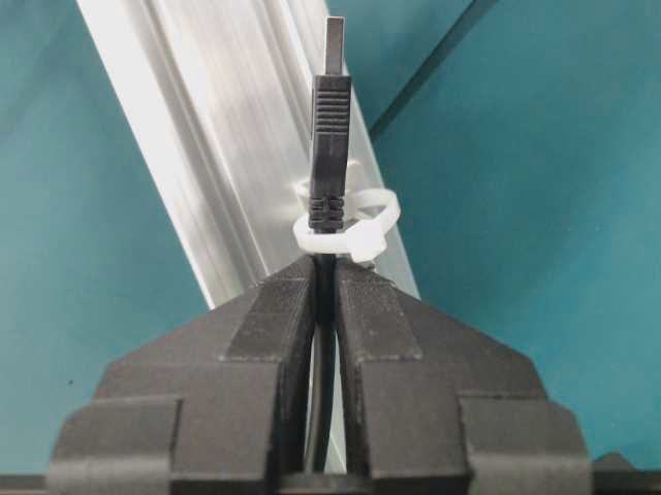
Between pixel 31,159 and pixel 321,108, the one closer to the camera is pixel 321,108.
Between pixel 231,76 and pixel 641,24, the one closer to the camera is pixel 231,76.
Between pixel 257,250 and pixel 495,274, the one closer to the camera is pixel 257,250.
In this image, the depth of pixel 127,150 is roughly 20.7 cm.
